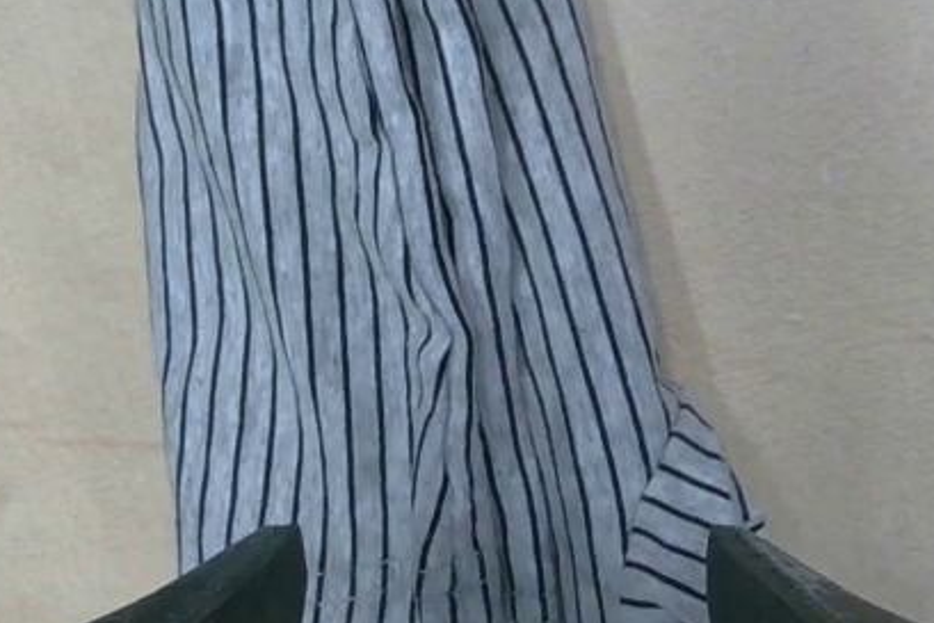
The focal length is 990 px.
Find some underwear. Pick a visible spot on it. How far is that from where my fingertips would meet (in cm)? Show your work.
Where the fingertips would meet: pixel (499, 538), depth ≈ 14.6 cm
Underwear: pixel (398, 238), depth ≈ 17.8 cm
Ahead = object depth - fingertip depth = 17.8 - 14.6 = 3.2 cm
Right of the fingertips ≈ -1.9 cm
Down from the fingertips ≈ -4.6 cm
Total distance = sqrt(ahead^2 + right^2 + down^2) = sqrt(3.2^2 + (-1.9)^2 + (-4.6)^2) = 5.9 cm
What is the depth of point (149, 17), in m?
0.20
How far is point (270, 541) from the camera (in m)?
0.13
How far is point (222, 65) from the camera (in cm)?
18.2
